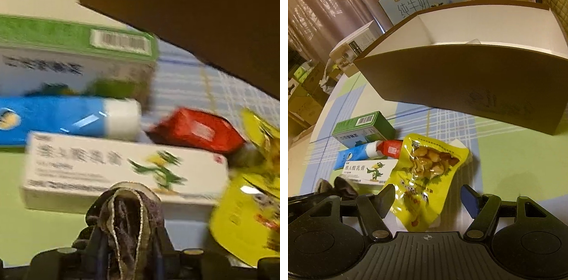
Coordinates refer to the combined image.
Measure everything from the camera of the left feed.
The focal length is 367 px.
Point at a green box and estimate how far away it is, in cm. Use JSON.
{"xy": [69, 59], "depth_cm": 22.5}
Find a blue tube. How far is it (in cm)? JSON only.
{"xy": [34, 122], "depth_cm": 23.8}
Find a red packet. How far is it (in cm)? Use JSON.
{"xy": [198, 132], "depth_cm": 23.3}
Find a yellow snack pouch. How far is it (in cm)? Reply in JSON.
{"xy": [277, 198], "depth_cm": 20.9}
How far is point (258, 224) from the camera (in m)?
0.20
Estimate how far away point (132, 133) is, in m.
0.24
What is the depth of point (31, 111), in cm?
24.2
